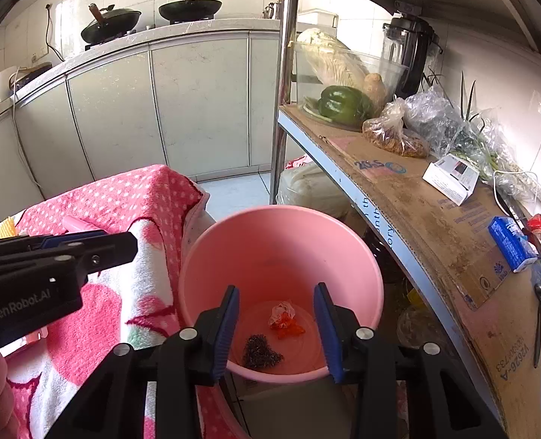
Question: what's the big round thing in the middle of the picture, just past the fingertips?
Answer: it's a pink plastic basin.

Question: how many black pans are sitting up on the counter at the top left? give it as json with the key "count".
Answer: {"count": 2}

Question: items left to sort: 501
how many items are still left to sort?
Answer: 501 items

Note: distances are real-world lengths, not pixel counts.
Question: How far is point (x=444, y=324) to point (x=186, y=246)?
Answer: The vector from point (x=444, y=324) to point (x=186, y=246) has a length of 34.2 centimetres.

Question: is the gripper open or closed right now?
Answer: the gripper is open, with its black fingers spread apart.

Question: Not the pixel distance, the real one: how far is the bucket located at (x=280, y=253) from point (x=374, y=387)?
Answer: The distance of the bucket located at (x=280, y=253) from point (x=374, y=387) is about 31.5 centimetres.

